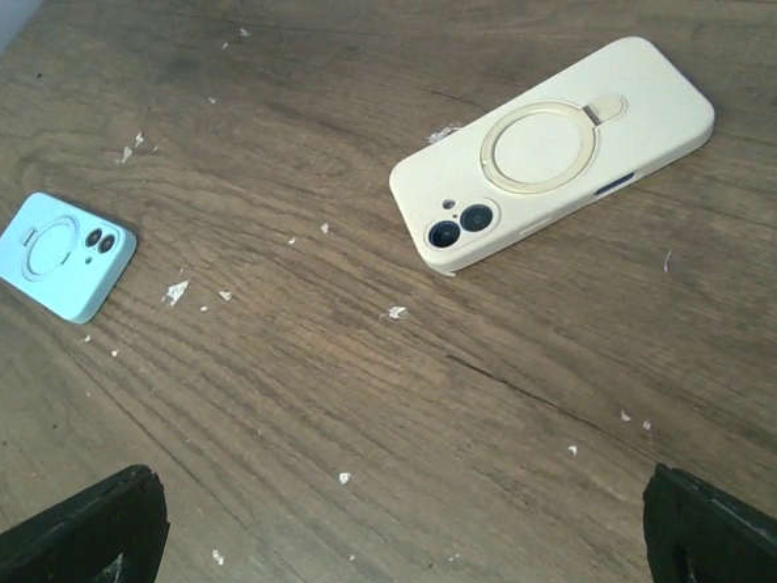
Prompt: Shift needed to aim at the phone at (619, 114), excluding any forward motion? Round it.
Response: Right by 10 cm, up by 6 cm

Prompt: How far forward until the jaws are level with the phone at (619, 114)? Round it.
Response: 19 cm

